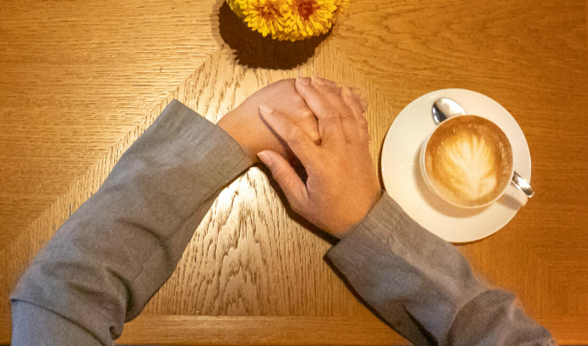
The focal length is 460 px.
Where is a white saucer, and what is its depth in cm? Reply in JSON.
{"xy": [414, 184], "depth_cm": 45.1}
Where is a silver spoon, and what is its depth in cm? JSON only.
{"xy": [458, 110], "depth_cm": 45.6}
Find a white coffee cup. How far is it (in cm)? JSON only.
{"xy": [504, 191], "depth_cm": 44.5}
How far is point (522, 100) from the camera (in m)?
0.489
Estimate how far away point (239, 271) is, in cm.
45.2
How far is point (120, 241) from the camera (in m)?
0.389
